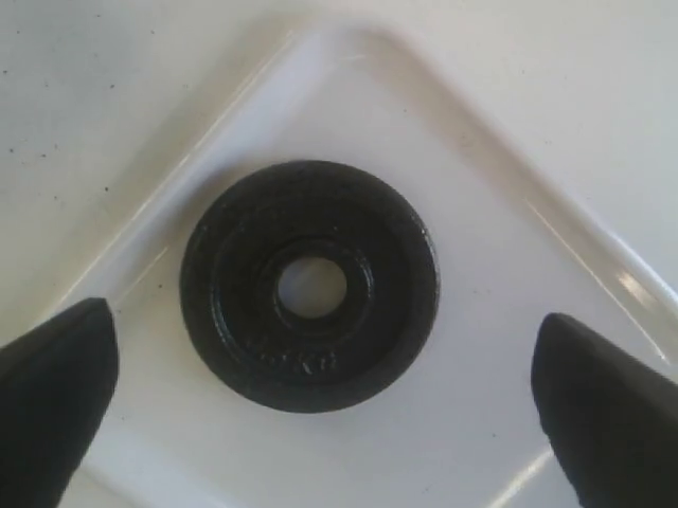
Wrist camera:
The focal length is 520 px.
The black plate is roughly 8.4 cm across.
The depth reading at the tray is 18.6 cm.
